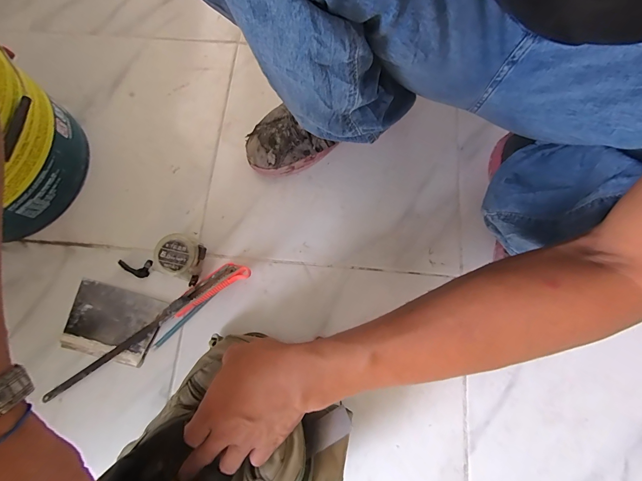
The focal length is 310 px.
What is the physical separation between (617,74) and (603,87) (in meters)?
0.01

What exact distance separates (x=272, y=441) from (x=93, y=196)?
46.9 centimetres

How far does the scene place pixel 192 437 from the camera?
0.968ft

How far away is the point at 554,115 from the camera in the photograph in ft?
0.99

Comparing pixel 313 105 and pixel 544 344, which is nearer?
pixel 544 344

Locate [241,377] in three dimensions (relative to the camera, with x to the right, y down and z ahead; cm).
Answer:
(-6.9, 11.7, 26.9)

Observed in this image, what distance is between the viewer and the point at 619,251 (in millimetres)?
191

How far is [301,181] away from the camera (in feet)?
1.65

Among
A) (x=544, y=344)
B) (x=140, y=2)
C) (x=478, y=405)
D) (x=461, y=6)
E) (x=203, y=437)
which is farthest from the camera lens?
(x=140, y=2)

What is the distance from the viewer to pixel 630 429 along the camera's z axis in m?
0.40

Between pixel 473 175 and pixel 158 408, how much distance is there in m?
0.57

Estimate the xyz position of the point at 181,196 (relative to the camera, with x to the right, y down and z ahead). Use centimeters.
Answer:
(-22.4, -7.0, 50.2)

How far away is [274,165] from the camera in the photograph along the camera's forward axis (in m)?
0.48

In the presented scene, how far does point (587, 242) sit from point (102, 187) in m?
0.62

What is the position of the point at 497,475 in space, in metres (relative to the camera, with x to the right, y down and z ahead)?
(0.220, 0.294, 0.390)

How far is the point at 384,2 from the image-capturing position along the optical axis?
0.679 feet

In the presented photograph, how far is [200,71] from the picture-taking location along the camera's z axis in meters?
0.56

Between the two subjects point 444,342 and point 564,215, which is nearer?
point 444,342

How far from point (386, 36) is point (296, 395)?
29.9 centimetres

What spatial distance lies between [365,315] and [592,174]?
0.997ft

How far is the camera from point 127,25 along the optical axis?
1.878 feet

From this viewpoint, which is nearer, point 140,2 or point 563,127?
point 563,127

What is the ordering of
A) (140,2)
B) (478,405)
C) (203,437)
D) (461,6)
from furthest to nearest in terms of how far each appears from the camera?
1. (140,2)
2. (478,405)
3. (203,437)
4. (461,6)
